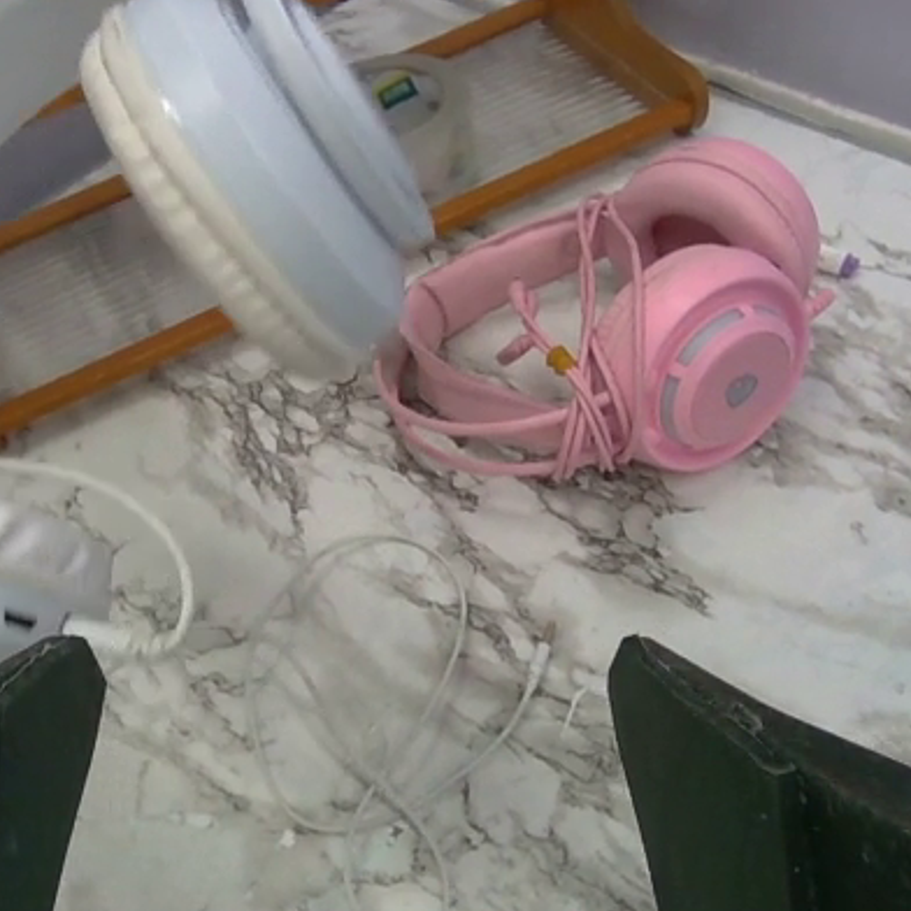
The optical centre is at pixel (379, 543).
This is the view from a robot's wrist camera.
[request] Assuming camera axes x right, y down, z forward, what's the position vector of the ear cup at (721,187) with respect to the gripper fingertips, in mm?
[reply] (161, -181, 261)
